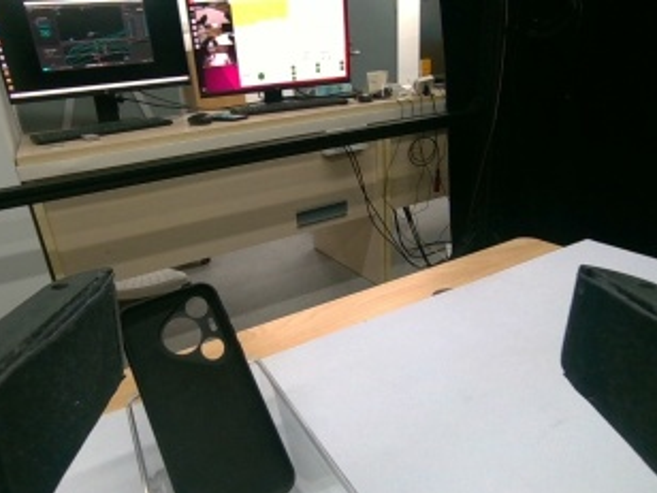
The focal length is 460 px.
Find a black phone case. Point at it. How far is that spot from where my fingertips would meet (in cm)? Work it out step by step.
Where the fingertips would meet: pixel (331, 286), depth ≈ 11.4 cm
Black phone case: pixel (229, 466), depth ≈ 31.5 cm
Ahead = object depth - fingertip depth = 31.5 - 11.4 = 20.1 cm
Right of the fingertips ≈ -5.3 cm
Down from the fingertips ≈ 13.7 cm
Straight-line distance = √(ahead² + right² + down²) = √(20.1² + (-5.3)² + 13.7²) = 24.9 cm
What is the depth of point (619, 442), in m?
0.339
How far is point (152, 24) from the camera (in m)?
1.601
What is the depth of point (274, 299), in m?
1.918
